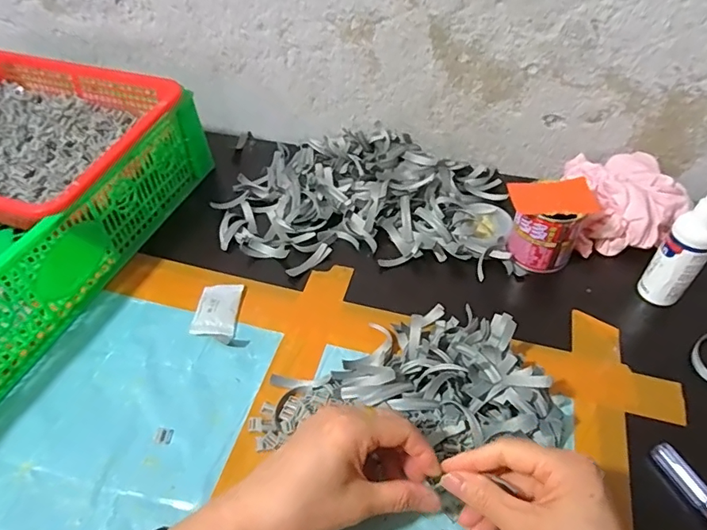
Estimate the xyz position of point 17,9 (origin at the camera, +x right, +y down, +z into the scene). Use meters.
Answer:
(-0.434, -0.325, 0.695)

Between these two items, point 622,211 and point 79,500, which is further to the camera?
point 622,211

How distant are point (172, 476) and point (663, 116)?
59.6 cm

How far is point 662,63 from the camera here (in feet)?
1.664

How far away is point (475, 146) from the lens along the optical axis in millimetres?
626

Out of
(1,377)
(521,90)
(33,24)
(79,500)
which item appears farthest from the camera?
(33,24)

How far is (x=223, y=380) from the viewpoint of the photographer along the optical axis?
0.430 metres

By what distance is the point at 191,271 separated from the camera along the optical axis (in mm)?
531

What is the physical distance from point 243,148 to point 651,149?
1.655 feet

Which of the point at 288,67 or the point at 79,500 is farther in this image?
the point at 288,67

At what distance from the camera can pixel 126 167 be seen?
525 millimetres

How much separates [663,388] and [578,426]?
0.286 ft

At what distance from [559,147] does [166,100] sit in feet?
1.465

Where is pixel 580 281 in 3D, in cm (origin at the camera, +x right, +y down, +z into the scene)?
(25.2, 2.0, 53.6)

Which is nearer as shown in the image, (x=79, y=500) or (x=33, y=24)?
(x=79, y=500)

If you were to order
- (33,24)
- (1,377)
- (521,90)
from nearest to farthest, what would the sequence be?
(1,377), (521,90), (33,24)

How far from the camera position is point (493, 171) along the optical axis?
634 millimetres

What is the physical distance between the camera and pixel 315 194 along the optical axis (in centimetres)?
59.0

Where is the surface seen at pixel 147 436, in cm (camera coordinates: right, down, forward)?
(-16.6, 13.9, 39.2)

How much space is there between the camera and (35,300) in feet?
1.475

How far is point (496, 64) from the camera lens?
0.556 metres

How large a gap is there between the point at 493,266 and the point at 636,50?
0.833 feet

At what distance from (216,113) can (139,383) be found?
15.81 inches
